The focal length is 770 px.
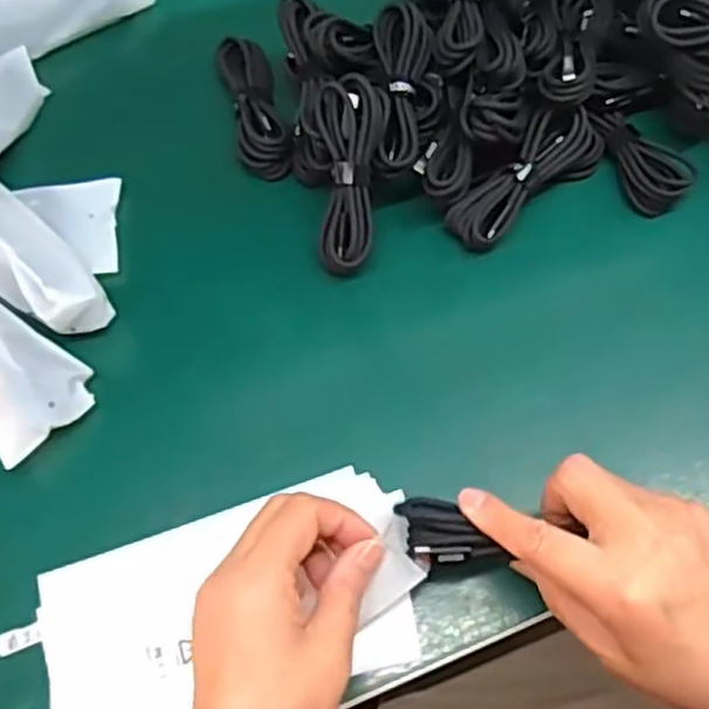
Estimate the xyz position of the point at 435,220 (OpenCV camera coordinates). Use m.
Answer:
(0.051, -0.084, 0.474)

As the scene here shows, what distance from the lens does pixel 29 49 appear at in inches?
20.93

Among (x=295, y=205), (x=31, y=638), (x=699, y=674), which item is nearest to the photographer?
(x=699, y=674)

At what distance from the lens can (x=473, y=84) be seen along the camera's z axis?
464 mm

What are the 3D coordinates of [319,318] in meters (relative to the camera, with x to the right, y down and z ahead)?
(-0.020, -0.022, 0.460)

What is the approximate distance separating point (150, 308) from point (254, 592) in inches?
8.23

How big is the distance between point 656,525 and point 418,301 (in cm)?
19.8

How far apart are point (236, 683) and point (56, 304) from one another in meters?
0.22

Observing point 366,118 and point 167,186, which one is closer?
point 366,118

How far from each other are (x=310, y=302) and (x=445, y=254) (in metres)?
0.09

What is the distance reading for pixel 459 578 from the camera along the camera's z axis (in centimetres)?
39.5

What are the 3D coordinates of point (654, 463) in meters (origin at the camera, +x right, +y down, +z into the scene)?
(0.163, 0.059, 0.405)

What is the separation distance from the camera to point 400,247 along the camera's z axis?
468 millimetres

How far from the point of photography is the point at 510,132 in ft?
1.42

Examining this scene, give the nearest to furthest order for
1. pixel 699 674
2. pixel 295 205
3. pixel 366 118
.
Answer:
pixel 699 674, pixel 366 118, pixel 295 205

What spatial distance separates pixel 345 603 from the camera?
33.8 cm

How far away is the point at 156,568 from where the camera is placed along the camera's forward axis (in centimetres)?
40.9

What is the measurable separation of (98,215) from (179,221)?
4.6 cm

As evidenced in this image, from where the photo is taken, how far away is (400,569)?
359 millimetres

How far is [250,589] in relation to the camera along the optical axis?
0.32 meters

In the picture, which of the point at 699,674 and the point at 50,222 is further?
the point at 50,222

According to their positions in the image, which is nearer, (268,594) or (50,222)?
(268,594)

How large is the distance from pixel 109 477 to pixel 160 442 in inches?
1.23
